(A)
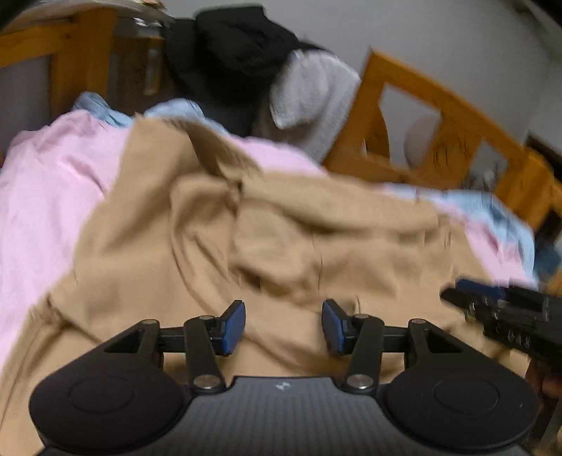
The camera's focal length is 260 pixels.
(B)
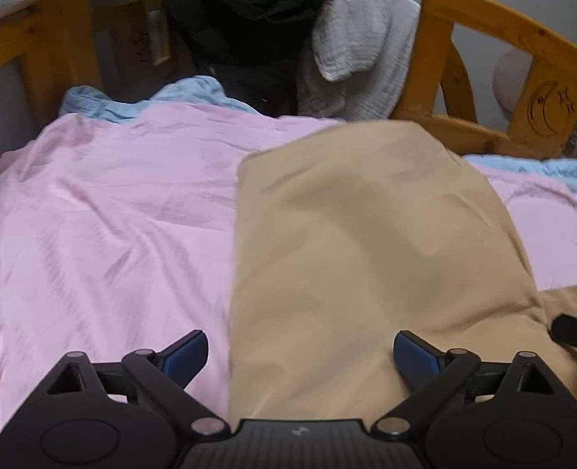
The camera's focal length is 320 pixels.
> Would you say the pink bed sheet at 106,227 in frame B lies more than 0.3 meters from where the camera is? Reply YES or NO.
NO
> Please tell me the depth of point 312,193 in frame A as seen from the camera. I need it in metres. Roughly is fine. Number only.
0.23
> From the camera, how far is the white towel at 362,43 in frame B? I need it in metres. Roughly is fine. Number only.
0.65
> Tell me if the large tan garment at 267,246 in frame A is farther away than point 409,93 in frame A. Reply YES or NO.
NO
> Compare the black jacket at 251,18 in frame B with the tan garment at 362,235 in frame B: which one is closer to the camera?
tan garment
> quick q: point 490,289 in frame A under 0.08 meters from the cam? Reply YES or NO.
NO
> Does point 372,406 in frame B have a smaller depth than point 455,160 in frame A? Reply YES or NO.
YES
